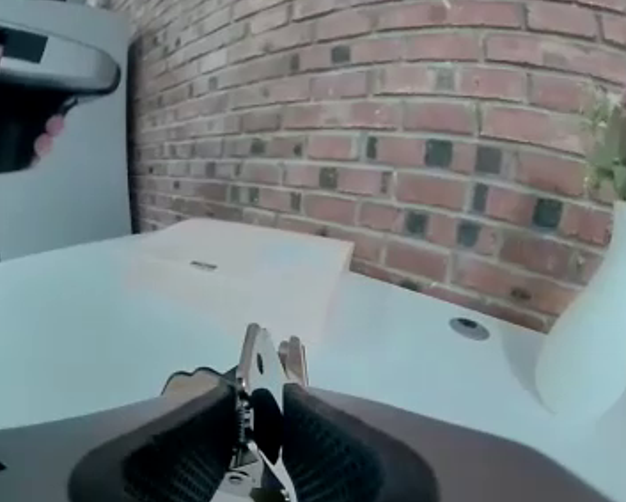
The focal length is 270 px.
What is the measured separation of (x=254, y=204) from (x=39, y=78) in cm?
56.6

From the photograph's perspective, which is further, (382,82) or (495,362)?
(382,82)

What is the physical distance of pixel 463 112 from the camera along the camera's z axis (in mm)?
388

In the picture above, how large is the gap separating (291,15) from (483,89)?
1.360 ft

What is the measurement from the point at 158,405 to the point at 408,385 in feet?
0.83

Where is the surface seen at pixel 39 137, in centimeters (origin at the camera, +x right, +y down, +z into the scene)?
(-18.1, -8.0, 11.6)

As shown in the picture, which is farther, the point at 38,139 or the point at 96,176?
the point at 96,176

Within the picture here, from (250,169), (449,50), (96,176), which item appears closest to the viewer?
(449,50)

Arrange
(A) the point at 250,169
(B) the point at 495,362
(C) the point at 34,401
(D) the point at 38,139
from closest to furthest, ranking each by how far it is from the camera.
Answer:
(D) the point at 38,139, (C) the point at 34,401, (B) the point at 495,362, (A) the point at 250,169

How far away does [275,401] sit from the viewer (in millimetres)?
105

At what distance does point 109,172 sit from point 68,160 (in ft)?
0.52

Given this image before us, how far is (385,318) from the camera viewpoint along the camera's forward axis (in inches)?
14.94

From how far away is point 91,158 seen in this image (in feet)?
2.34

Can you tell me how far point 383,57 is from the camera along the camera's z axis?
422 mm

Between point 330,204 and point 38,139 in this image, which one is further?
point 330,204

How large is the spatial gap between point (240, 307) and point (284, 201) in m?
0.34

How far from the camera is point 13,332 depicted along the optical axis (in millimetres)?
201

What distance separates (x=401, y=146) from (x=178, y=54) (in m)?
0.76

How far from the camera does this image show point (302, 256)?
41.0 cm

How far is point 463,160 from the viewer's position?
40.7cm

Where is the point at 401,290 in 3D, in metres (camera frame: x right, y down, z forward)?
(0.158, 0.068, 0.478)

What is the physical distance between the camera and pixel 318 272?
0.36 metres

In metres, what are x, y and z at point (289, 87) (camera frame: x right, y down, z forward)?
(-0.038, -0.350, 0.526)
